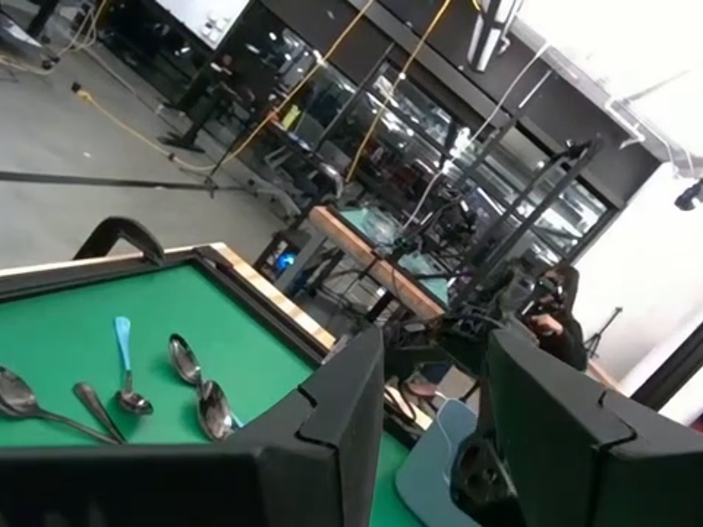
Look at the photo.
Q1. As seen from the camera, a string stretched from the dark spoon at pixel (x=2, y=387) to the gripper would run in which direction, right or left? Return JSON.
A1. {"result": "right"}

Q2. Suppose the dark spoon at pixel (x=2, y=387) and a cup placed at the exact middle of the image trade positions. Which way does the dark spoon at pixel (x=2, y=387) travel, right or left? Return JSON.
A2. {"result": "right"}

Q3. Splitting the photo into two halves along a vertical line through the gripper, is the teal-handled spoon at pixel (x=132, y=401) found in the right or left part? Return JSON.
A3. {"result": "left"}

